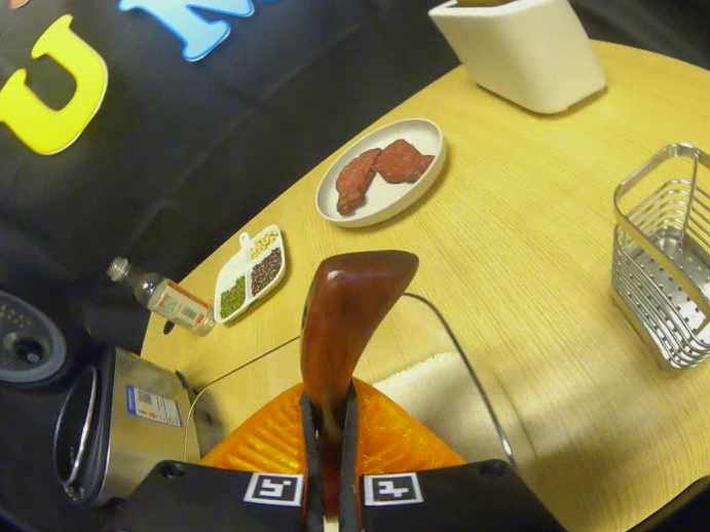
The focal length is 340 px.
Comparing the surface at (404, 140) and the surface at (532, 295), the more distant object is the surface at (404, 140).
The z-distance from the camera to the surface at (338, 268) is 9.4 centimeters.
The depth of the surface at (143, 116) is 53.8 centimeters.
